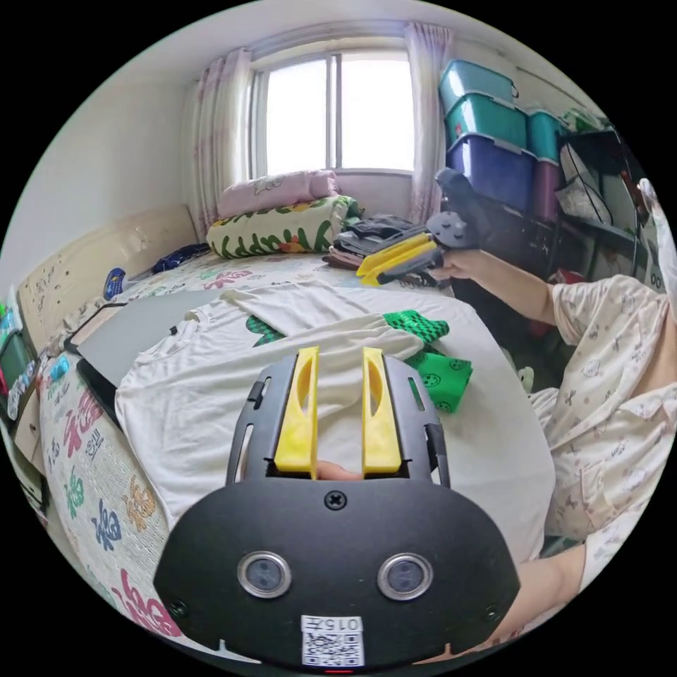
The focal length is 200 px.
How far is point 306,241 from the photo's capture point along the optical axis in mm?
1881

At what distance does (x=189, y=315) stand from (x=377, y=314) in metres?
0.918

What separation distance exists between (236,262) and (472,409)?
240.7 cm

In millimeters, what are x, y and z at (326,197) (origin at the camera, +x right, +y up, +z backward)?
(-159, 1622, -1827)

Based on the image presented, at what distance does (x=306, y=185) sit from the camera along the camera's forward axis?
1.734 metres

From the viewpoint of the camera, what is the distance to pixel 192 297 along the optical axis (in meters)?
1.126

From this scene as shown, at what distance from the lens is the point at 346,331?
662mm

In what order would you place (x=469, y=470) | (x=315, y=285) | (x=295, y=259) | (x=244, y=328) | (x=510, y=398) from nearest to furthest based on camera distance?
(x=469, y=470), (x=510, y=398), (x=244, y=328), (x=315, y=285), (x=295, y=259)

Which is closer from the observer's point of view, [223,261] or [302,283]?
[302,283]

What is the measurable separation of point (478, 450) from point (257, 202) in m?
2.871

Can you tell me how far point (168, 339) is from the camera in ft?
2.231

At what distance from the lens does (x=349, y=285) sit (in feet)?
3.762

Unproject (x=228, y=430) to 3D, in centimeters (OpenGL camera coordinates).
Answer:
(-26.3, -20.0, -39.3)

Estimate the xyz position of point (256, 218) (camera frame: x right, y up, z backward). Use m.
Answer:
(-0.990, 1.473, -1.902)

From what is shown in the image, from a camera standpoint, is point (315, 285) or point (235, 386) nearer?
point (235, 386)

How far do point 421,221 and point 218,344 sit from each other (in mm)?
2684

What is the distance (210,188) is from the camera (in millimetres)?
2417

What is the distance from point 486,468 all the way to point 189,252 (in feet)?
14.545

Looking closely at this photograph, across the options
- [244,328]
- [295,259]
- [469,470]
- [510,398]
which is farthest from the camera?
[295,259]

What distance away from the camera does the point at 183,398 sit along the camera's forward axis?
1.488 feet

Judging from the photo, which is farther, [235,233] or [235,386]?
[235,233]

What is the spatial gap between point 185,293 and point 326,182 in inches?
71.83

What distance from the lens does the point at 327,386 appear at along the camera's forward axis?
0.455 metres
